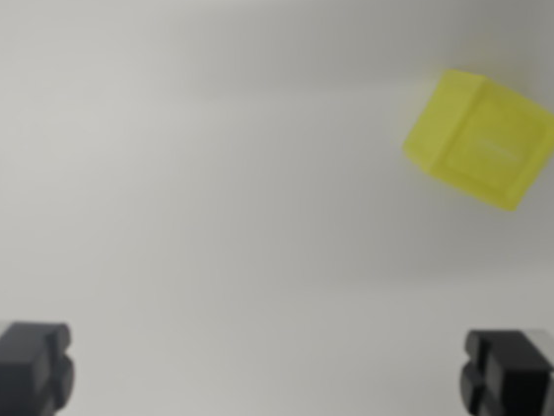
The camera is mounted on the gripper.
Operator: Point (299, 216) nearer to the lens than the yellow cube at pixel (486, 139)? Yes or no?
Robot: no
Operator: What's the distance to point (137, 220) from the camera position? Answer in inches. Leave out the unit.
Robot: 12.7
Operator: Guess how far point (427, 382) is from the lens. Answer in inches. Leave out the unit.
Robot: 14.4
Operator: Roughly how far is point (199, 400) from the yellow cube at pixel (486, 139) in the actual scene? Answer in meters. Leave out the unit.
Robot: 0.265
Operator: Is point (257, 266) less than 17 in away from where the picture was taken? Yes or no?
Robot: yes
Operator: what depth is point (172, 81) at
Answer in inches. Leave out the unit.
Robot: 11.6
